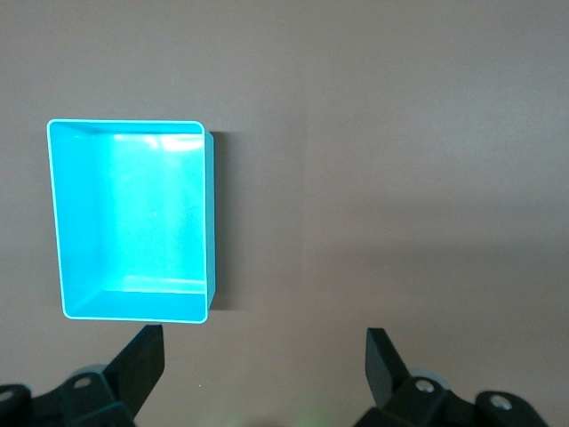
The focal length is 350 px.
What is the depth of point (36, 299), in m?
0.662
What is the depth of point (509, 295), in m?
0.643
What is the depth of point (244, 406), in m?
0.690
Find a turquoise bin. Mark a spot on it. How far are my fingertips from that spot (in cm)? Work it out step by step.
Where the fingertips would meet: pixel (265, 347), depth ≈ 16.4 cm
Turquoise bin: pixel (133, 180), depth ≈ 62.3 cm
Ahead = object depth − fingertip depth = 62.3 − 16.4 = 45.9 cm
Right of the fingertips ≈ -26.8 cm
Down from the fingertips ≈ -13.0 cm
Straight-line distance = √(ahead² + right² + down²) = √(45.9² + (-26.8)² + (-13.0)²) = 54.7 cm
